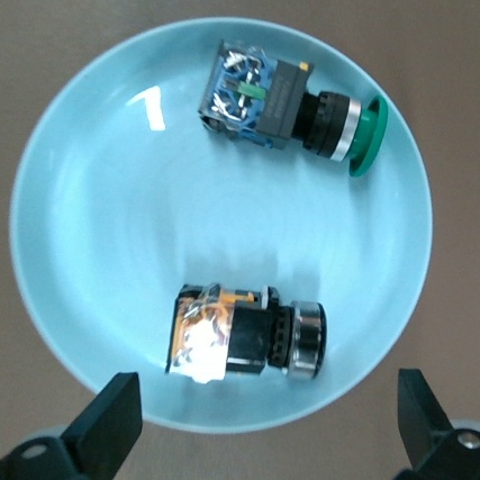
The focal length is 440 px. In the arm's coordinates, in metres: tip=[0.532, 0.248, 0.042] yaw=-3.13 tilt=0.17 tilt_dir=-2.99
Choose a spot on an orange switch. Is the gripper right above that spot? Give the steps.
Orange switch: at (248, 332)
Where the gripper would land: (266, 357)
Gap right in the image ≈ -0.008 m
Gap up in the image ≈ 0.012 m
Image right, in the arm's axes = (cos(yaw), sin(yaw)) = (cos(-3.13), sin(-3.13)) = (-1.000, -0.012)
Image up, in the arm's axes = (-sin(yaw), cos(yaw)) = (0.012, -1.000)
Move = gap right × image right + gap up × image up = -0.008 × (-1.000, -0.012) + 0.012 × (0.012, -1.000) = (0.008, -0.012) m
New position = tip + move = (0.532, 0.248) + (0.008, -0.012) = (0.540, 0.236) m
Distance to move = √(0.008² + (-0.012)²) = 0.014 m
Lined up (within 0.02 m)? 0.014 < 0.02, so yes
